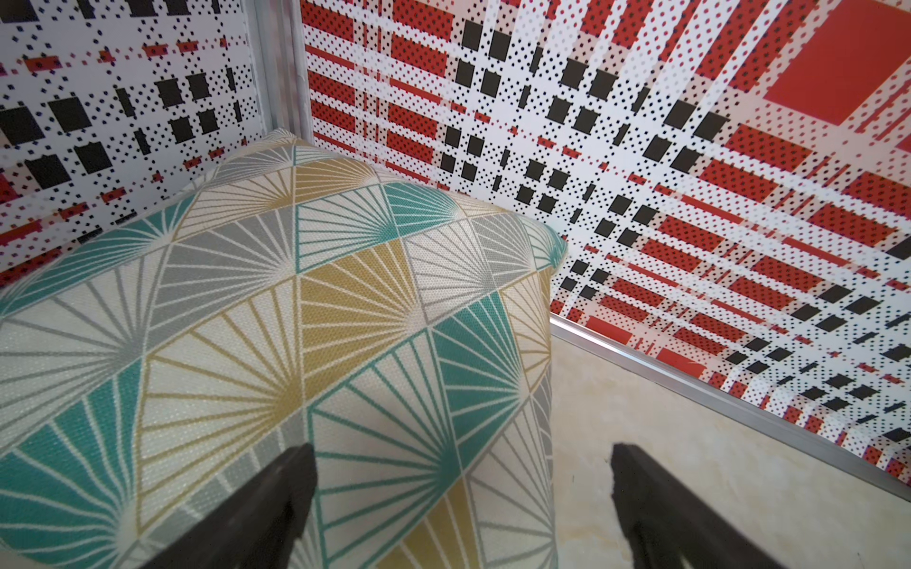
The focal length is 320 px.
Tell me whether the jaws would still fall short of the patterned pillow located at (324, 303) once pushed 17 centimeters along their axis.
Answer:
No
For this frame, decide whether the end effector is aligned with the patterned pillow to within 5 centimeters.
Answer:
No
